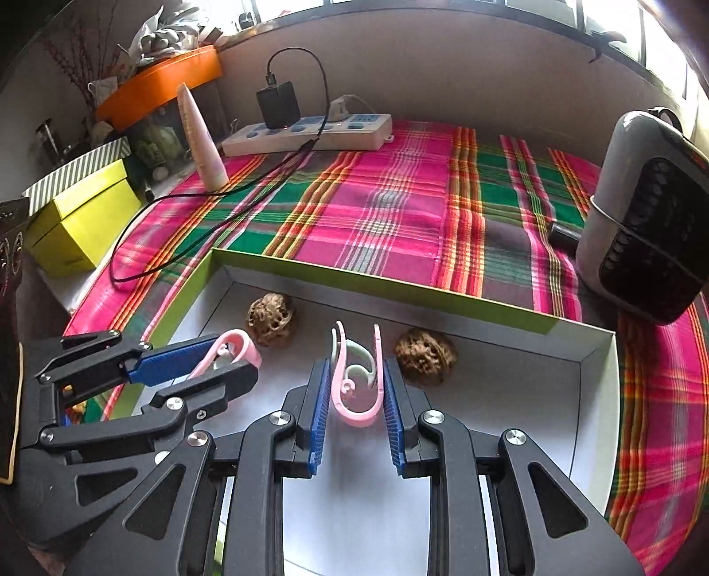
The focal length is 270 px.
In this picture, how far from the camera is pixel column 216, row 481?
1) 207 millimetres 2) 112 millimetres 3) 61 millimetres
3
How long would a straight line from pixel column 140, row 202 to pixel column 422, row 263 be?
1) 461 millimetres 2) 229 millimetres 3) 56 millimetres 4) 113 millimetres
1
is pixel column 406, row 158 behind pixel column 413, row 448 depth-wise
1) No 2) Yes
2
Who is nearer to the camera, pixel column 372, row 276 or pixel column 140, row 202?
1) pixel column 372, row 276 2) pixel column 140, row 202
1
